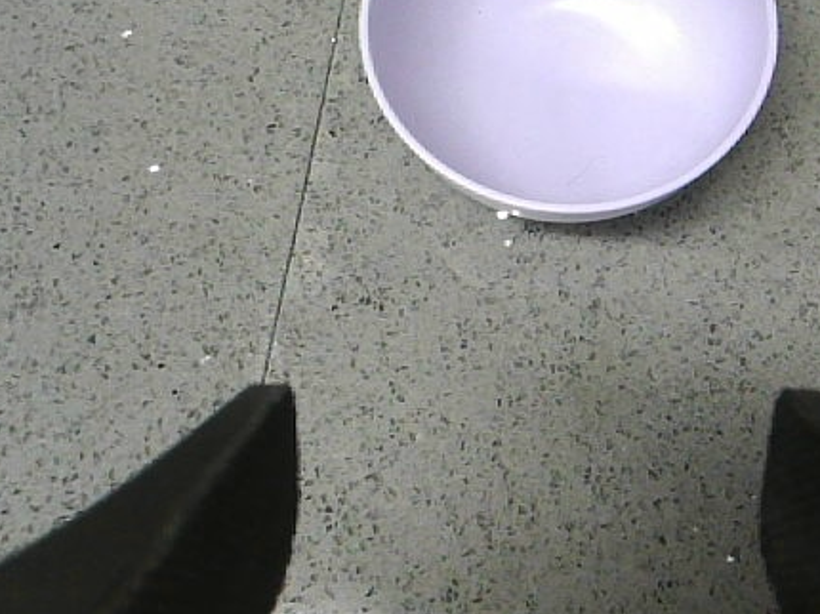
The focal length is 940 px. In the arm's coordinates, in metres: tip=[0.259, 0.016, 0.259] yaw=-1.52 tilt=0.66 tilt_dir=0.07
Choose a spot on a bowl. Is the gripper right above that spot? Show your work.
Bowl: pixel (567, 33)
Going straight down, the gripper lands at: (533, 484)
Gap right in the image ≈ 0.009 m
Gap up in the image ≈ 0.163 m
Image right, in the arm's axes = (cos(yaw), sin(yaw)) = (cos(-1.52), sin(-1.52)) = (0.051, -0.999)
Image up, in the arm's axes = (-sin(yaw), cos(yaw)) = (0.999, 0.051)
Move = gap right × image right + gap up × image up = 0.009 × (0.051, -0.999) + 0.163 × (0.999, 0.051) = (0.163, -0.001) m
Target = tip + move = (0.259, 0.016) + (0.163, -0.001) = (0.422, 0.015) m
Distance to move = √(0.163² + (-0.001)²) = 0.163 m
Lined up (within 0.02 m)? 0.163 ≥ 0.02, so no
